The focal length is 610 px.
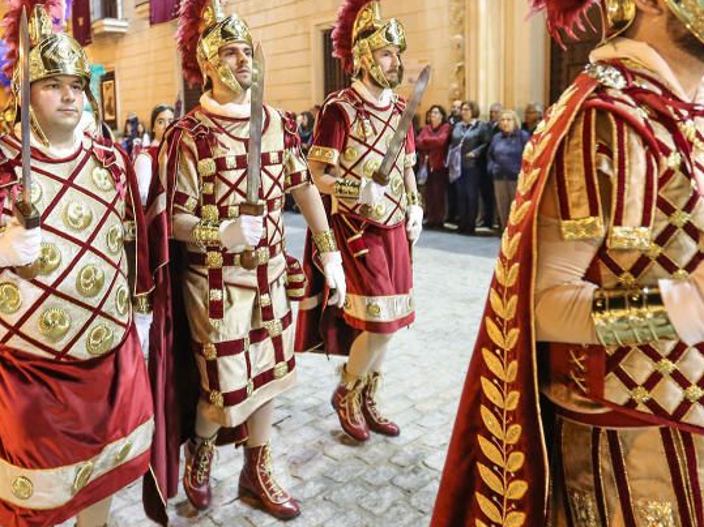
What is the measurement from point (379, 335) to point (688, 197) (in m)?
2.19

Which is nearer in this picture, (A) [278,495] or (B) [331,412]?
(A) [278,495]

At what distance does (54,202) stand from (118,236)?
27 centimetres

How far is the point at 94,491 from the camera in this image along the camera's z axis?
6.96 ft

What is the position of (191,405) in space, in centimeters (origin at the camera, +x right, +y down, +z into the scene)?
(-77, 67, 291)

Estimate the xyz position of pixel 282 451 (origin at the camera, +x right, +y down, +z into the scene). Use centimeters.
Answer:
(-40, 102, 344)

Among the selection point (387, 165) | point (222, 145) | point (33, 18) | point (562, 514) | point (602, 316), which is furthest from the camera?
point (387, 165)

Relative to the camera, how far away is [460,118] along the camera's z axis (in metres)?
9.67

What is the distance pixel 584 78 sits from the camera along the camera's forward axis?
148cm

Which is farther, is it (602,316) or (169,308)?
(169,308)

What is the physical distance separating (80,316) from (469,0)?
9267 millimetres

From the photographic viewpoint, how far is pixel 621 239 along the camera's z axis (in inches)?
53.2

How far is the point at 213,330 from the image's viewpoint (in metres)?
2.61

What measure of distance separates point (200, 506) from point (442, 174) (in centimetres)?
784

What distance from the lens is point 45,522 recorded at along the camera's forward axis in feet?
6.59

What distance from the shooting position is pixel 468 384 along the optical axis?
1.64 meters

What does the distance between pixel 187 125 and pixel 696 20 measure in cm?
191

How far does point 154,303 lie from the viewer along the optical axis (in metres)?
2.57

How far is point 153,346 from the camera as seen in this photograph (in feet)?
8.58

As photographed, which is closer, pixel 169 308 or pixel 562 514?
pixel 562 514

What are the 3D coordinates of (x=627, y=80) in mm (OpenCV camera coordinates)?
(595, -408, 1407)

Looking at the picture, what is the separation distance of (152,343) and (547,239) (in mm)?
1783

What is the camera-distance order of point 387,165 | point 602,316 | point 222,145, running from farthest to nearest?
1. point 387,165
2. point 222,145
3. point 602,316
